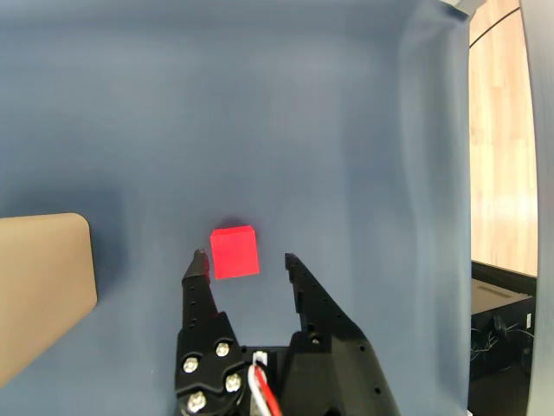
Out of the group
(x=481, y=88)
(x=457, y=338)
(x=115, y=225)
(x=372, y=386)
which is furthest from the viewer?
(x=481, y=88)

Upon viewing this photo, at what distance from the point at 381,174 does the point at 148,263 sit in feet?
0.759

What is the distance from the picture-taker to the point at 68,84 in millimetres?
160

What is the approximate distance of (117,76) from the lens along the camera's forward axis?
0.167 metres

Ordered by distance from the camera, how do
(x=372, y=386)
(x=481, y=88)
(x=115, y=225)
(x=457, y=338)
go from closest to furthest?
(x=372, y=386) < (x=115, y=225) < (x=457, y=338) < (x=481, y=88)

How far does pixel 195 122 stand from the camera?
18.1cm

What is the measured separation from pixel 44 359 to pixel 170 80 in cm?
24.4

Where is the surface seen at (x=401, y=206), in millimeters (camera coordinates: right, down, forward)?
(135, -1, 222)

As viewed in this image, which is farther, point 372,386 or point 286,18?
point 286,18

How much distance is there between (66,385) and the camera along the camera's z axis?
0.167 m

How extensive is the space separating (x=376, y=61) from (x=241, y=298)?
261mm

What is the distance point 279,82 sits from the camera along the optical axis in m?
0.193

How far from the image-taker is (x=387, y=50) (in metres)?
0.207

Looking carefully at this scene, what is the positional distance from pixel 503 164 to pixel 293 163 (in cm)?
136.5

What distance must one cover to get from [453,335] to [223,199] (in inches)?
11.63

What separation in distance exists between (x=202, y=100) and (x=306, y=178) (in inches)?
4.52

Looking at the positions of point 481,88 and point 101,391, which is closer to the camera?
point 101,391

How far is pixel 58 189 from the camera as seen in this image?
0.528 ft

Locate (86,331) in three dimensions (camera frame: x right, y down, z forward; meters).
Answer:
(-0.147, 0.099, 0.169)

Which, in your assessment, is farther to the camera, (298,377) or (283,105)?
(283,105)

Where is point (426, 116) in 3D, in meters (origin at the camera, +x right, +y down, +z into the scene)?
(0.162, -0.095, 0.221)

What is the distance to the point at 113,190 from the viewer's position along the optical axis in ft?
0.555

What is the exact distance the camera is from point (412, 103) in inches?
8.55
